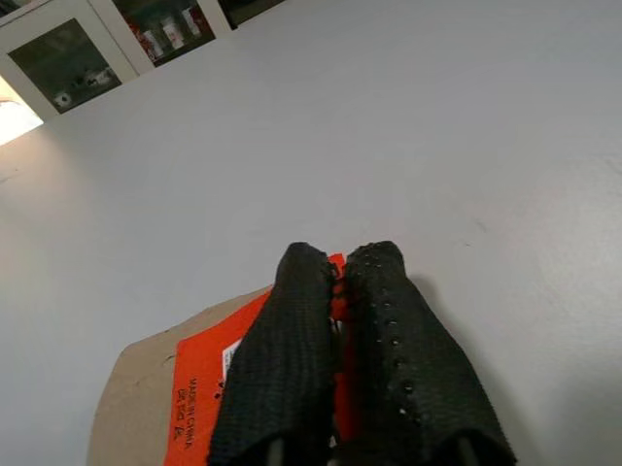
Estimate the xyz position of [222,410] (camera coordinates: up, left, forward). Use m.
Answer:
(-0.029, 0.015, 0.063)

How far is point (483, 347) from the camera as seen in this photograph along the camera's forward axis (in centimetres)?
9.3

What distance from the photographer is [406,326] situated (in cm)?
6.2

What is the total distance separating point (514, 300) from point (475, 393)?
0.046 meters

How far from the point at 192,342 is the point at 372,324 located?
0.071 meters

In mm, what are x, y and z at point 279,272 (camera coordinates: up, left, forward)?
(-9, 7, 85)

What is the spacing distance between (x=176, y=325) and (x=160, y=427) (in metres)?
0.034

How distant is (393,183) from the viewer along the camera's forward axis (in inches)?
5.64

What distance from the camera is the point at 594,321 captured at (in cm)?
8.8

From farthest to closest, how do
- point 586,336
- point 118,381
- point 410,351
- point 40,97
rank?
point 40,97, point 118,381, point 586,336, point 410,351

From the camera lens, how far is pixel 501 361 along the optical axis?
90 millimetres

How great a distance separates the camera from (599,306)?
90 mm

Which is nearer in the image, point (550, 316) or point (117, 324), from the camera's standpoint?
point (550, 316)

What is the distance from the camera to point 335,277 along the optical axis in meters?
0.104

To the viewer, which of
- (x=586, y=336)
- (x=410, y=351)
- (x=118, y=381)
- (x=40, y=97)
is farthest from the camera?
(x=40, y=97)

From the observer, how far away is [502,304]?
9.9 cm

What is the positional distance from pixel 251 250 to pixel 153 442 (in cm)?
6.9

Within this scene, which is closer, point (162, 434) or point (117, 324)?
point (162, 434)

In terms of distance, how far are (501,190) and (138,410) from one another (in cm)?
12.5

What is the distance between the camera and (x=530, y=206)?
0.114 m

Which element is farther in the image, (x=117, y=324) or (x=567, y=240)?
(x=117, y=324)

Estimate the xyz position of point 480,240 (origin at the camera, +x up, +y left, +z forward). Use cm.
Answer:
(-0.3, -4.9, 11.4)

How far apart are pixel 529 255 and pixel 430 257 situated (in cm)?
2.6
